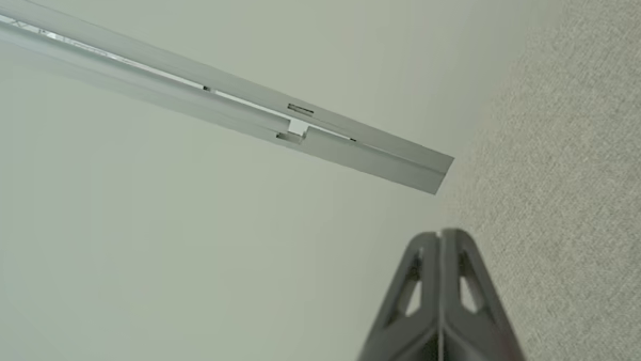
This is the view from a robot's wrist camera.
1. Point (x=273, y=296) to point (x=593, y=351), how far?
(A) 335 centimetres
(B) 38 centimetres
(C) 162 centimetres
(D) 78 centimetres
D
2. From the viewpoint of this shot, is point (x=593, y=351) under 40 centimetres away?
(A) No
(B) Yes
B
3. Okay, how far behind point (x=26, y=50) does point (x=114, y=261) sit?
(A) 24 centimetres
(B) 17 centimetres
B
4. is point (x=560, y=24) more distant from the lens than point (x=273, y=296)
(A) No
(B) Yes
A
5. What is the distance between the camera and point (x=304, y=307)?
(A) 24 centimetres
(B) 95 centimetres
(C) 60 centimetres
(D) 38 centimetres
B
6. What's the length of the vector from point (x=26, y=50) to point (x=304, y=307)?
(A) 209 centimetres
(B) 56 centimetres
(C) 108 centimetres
B
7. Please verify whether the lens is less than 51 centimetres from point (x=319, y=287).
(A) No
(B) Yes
A
